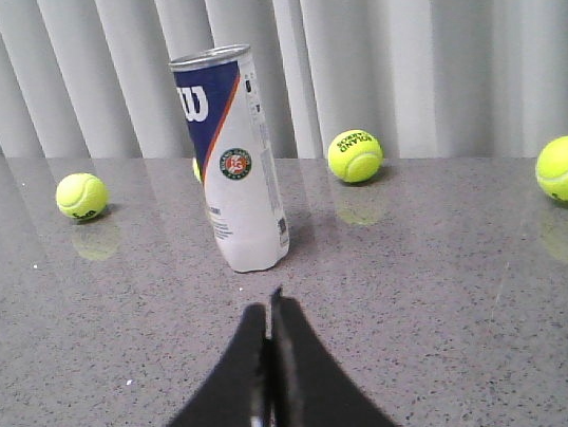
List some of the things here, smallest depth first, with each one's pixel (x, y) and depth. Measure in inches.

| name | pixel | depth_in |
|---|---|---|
| white and blue can | [218, 89] | 16.5 |
| yellow tennis ball | [354, 155] | 24.9 |
| yellow tennis ball | [80, 197] | 27.9 |

